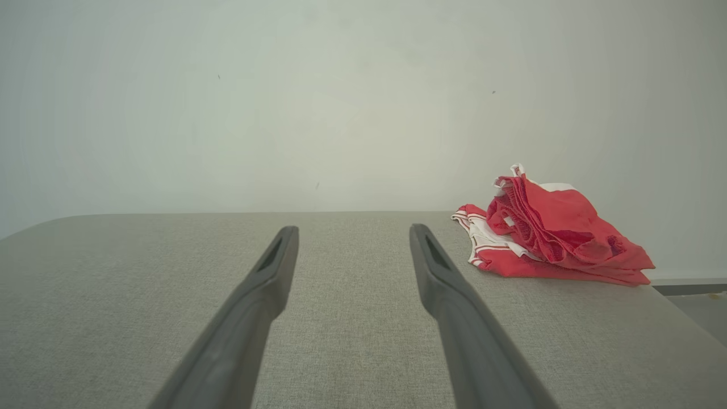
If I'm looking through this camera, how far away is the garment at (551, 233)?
The depth is 307 millimetres.
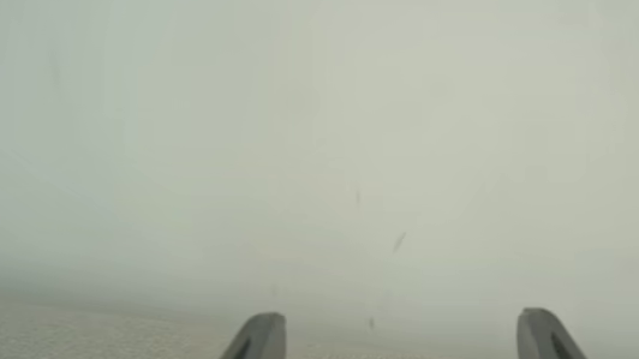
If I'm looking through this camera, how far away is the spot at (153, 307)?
The depth is 568 millimetres.
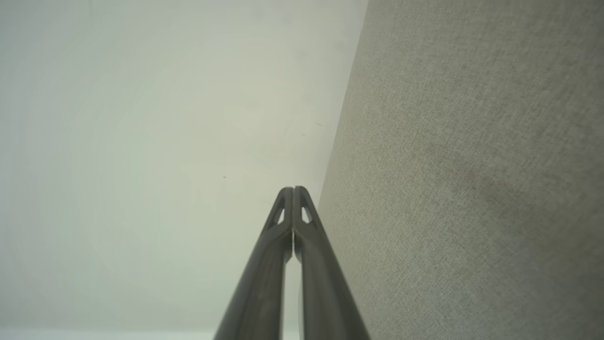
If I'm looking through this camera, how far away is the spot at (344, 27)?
The depth is 484 millimetres.
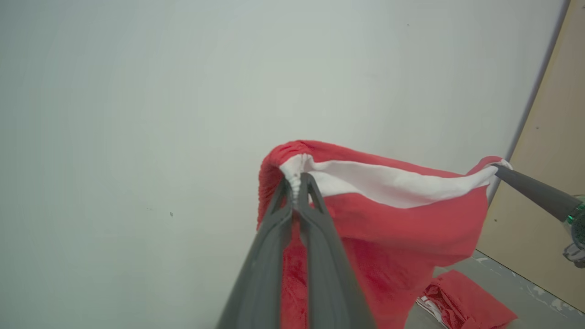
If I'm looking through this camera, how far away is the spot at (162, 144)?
The depth is 331 millimetres.
